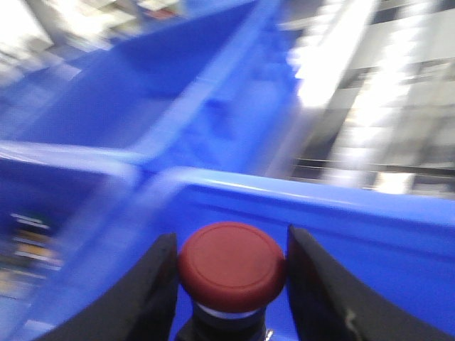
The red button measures 3.1 centimetres across.
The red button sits 10.1 centimetres from the camera.
